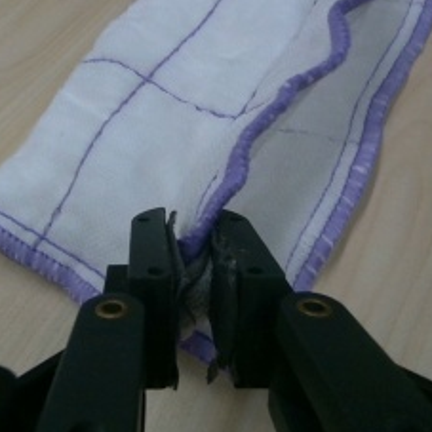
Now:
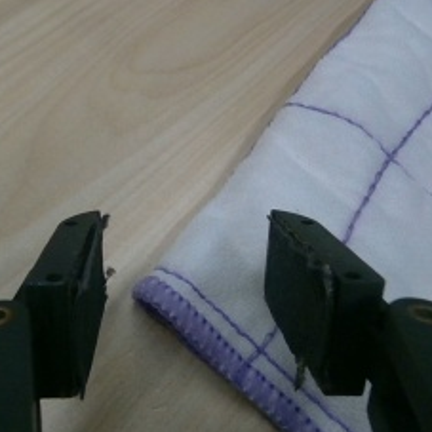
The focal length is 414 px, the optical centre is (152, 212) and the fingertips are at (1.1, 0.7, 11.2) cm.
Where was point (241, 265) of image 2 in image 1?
[24, 183]
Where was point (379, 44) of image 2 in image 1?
[149, 0]
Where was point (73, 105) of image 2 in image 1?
out of view
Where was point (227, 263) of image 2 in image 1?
[14, 184]
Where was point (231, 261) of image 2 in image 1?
[17, 182]
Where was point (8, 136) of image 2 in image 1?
out of view
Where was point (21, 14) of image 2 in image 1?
out of view
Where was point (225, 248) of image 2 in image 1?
[14, 175]
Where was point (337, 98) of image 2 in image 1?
[107, 47]
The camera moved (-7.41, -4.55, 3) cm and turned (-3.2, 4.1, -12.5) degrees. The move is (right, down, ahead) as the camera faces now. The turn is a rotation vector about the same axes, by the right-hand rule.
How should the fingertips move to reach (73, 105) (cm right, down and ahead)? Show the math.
Match in image 1: out of view, so can't triangulate
Depth ≈ 15.5 cm
Right of the camera = (x − centre x) × depth ÷ focal length = (73 − 152) × 15.5 ÷ 414 = -3.0 cm
Down from the camera = (y − centre y) × depth ÷ focal length = (105 − 212) × 15.5 ÷ 414 = -4.0 cm
Offset = (right, down, depth) − fingertips = (-3.0, -4.0, 15.5) − (1.1, 0.7, 11.2) = (-4.1, -4.7, 4.3) cm
If I closed now, would that point be between the fingertips? no
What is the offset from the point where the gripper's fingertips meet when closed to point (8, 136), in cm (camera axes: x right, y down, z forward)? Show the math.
Match in image 1: out of view, so can't triangulate
Depth ≈ 14.7 cm
Right of the camera = (x − centre x) × depth ÷ focal length = (8 − 152) × 14.7 ÷ 414 = -5.1 cm
Down from the camera = (y − centre y) × depth ÷ focal length = (136 − 212) × 14.7 ÷ 414 = -2.7 cm
Offset = (right, down, depth) − fingertips = (-5.1, -2.7, 14.7) − (1.1, 0.7, 11.2) = (-6.2, -3.4, 3.5) cm
If I closed now, would that point be between the fingertips? no
